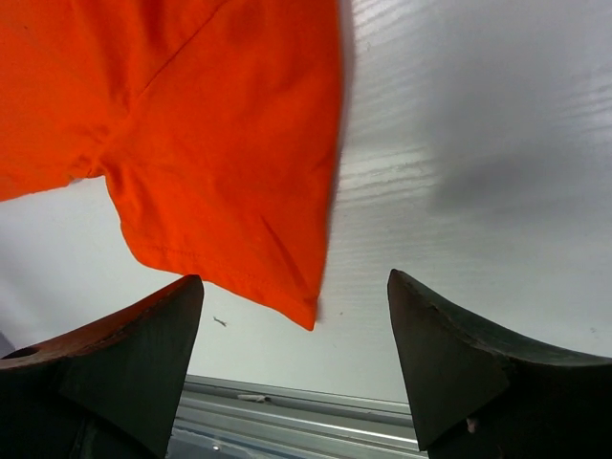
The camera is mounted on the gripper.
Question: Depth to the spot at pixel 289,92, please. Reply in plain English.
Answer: The spot at pixel 289,92 is at a depth of 16.5 centimeters.

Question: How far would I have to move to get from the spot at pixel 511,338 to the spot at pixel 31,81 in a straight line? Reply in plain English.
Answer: The 3D distance between the spot at pixel 511,338 and the spot at pixel 31,81 comes to 29.9 centimeters.

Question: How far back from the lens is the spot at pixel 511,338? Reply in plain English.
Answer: The distance from the camera to the spot at pixel 511,338 comes out to 8.2 centimeters.

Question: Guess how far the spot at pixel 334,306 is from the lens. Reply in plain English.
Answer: Relative to the camera, the spot at pixel 334,306 sits at a depth of 23.4 centimeters.

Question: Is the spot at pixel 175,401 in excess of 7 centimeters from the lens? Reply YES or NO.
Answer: YES

